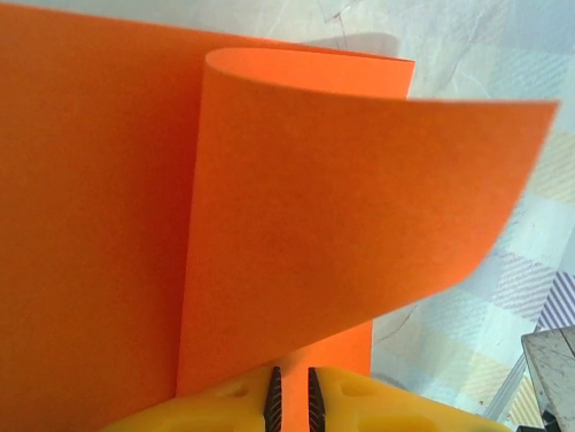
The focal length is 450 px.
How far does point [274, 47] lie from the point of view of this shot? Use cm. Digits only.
6.7
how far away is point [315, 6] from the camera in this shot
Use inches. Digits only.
2.8
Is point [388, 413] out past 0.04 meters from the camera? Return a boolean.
True
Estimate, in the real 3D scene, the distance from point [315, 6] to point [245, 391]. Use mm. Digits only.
64
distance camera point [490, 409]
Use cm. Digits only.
47.6
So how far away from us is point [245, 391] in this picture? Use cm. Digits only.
7.7
